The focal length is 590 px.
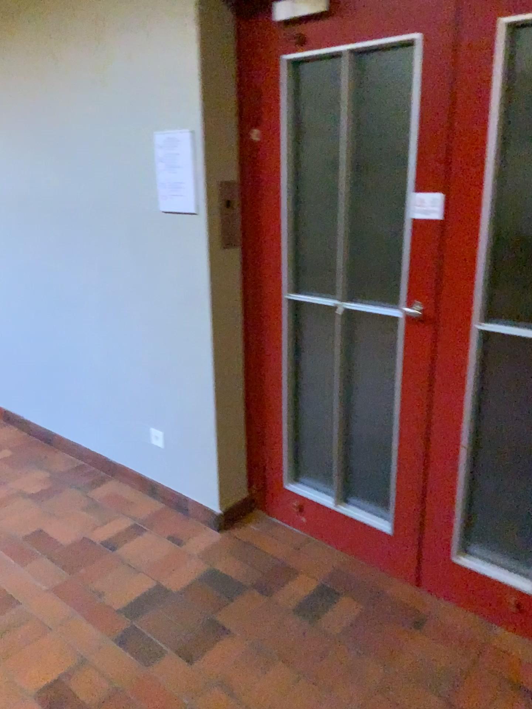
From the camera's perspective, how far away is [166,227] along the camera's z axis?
2.43 m

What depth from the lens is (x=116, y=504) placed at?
2865 mm

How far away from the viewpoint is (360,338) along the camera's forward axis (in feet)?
13.4

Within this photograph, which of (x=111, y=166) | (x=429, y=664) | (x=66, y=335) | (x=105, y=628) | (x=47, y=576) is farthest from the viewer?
(x=66, y=335)

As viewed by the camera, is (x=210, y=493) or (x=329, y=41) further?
(x=210, y=493)

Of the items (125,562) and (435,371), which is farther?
(125,562)

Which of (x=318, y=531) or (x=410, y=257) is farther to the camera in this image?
(x=318, y=531)

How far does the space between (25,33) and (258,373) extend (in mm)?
1930

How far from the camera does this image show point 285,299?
244 cm

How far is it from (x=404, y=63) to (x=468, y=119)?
29 cm

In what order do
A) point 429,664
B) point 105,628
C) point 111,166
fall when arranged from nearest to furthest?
1. point 429,664
2. point 105,628
3. point 111,166

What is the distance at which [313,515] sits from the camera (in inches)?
102

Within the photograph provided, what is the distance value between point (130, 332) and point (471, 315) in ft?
5.11

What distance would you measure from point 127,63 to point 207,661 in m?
2.24

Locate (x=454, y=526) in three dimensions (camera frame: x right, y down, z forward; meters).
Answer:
(0.68, 0.65, 2.12)

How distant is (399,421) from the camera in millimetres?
2148

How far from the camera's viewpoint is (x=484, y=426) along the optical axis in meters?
2.07

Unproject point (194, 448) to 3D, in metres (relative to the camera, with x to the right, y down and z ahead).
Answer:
(-0.32, 0.46, 2.66)

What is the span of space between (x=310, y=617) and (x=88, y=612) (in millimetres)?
816

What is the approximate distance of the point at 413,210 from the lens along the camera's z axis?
1.92m

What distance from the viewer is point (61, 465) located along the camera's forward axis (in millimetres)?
3238

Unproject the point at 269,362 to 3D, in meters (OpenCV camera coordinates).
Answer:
(0.02, 0.07, 2.50)

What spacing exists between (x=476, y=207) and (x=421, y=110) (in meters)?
0.35
